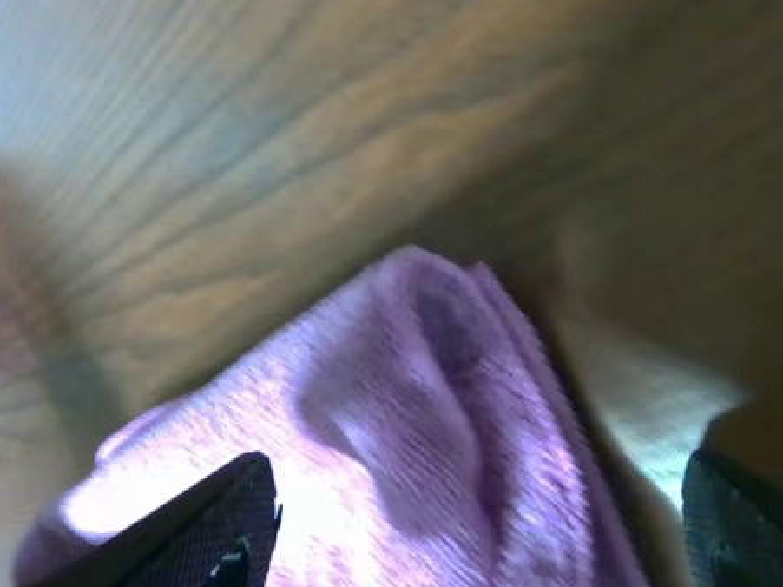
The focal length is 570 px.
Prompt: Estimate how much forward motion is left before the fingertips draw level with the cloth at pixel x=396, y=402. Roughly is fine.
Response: Around 1 in to go.

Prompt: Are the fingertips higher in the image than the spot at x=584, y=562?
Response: Yes.

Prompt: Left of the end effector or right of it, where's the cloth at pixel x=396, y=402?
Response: Left for the cloth at pixel x=396, y=402.

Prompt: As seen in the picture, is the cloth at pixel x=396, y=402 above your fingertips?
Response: Yes.

